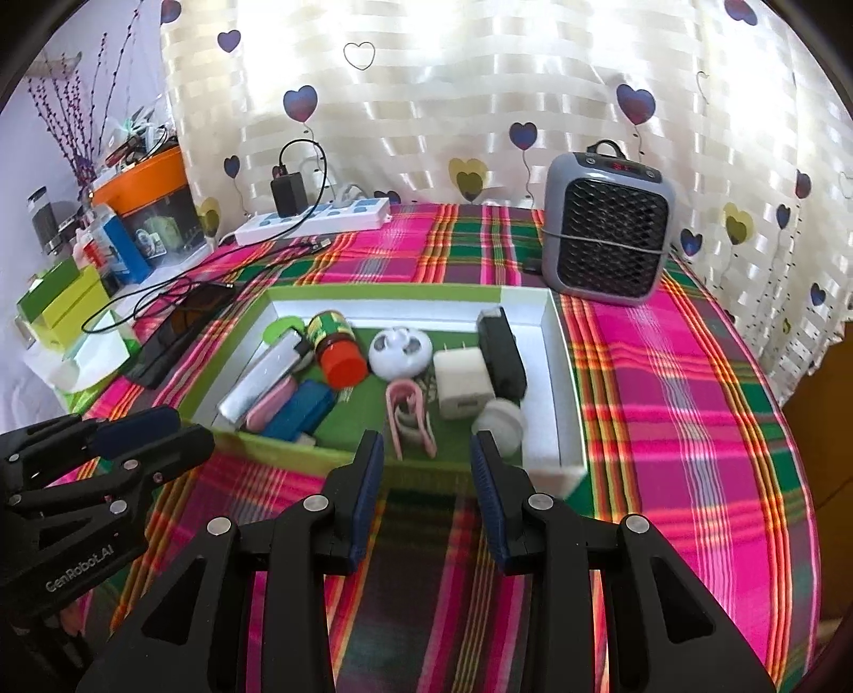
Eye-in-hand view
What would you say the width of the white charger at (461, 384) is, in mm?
Something like 32 mm.
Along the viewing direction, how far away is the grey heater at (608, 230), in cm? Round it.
The depth is 22 cm.
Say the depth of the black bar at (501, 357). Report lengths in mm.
I'd say 193 mm.
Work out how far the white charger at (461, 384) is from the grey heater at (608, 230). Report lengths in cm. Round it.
It comes to 18 cm.
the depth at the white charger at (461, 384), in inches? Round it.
Looks like 7 in.
